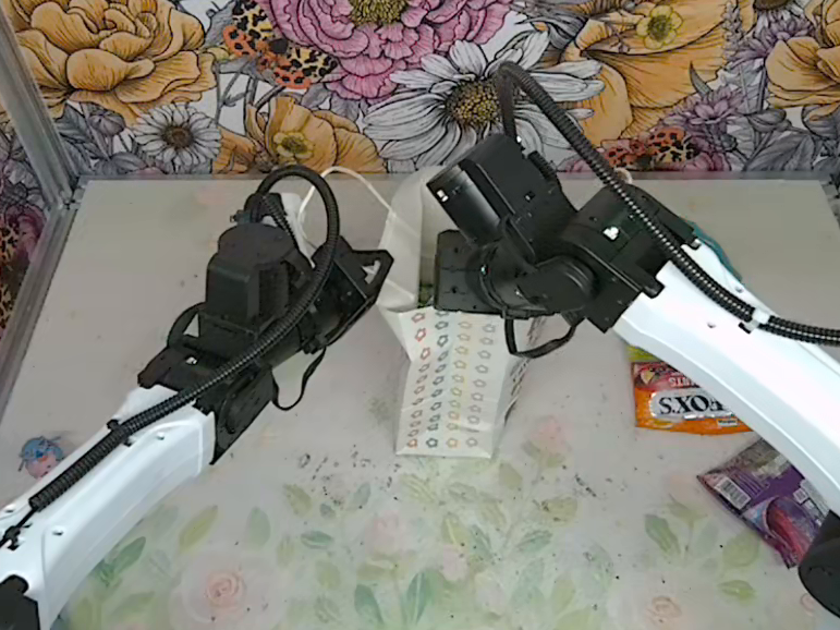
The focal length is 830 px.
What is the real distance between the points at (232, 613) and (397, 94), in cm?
68.5
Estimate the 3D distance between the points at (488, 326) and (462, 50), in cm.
46.6
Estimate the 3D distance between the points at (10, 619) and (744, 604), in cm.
71.4
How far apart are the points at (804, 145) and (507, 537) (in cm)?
75.9
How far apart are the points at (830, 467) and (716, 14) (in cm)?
75.6
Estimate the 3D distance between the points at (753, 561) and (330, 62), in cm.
79.4
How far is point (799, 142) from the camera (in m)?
1.242
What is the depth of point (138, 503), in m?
0.530
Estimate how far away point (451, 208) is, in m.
0.572
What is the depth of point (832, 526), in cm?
52.0
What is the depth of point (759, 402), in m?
0.482
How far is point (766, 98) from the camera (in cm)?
117.4
